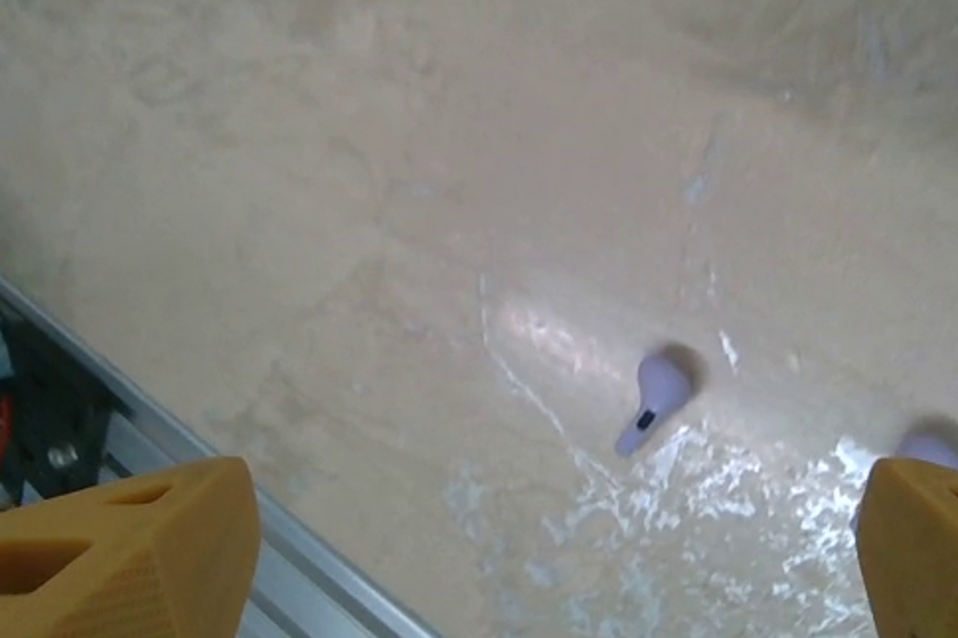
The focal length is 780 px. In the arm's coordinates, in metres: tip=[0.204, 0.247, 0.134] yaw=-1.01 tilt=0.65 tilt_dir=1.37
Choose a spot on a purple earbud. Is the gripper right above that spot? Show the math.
Purple earbud: pixel (664, 386)
Where the gripper would land: (794, 330)
Error right in the picture ≈ -0.032 m
Error up in the picture ≈ -0.018 m
Picture right, in the arm's axes = (cos(yaw), sin(yaw)) = (cos(-1.01), sin(-1.01)) = (0.532, -0.847)
Picture up, in the arm's axes = (-sin(yaw), cos(yaw)) = (0.847, 0.532)
Move = error right × picture right + error up × picture up = -0.032 × (0.532, -0.847) + (-0.018) × (0.847, 0.532) = (-0.032, 0.018) m
Target = tip + move = (0.204, 0.247) + (-0.032, 0.018) = (0.172, 0.265) m
Length of the move = √((-0.032)² + 0.018²) = 0.037 m
Lined up (within 0.02 m)? 0.037 ≥ 0.02, so no
